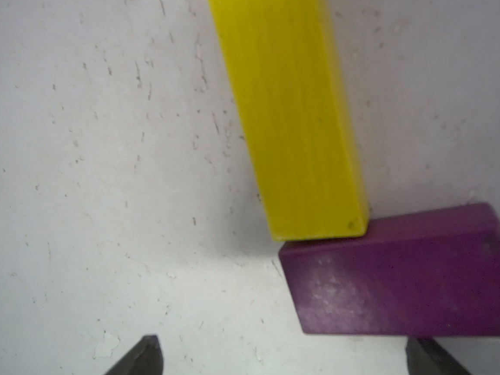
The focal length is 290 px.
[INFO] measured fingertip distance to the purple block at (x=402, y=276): 4.5 cm.
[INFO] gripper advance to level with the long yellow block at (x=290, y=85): 1.7 cm.
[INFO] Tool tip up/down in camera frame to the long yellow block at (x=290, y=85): Up.
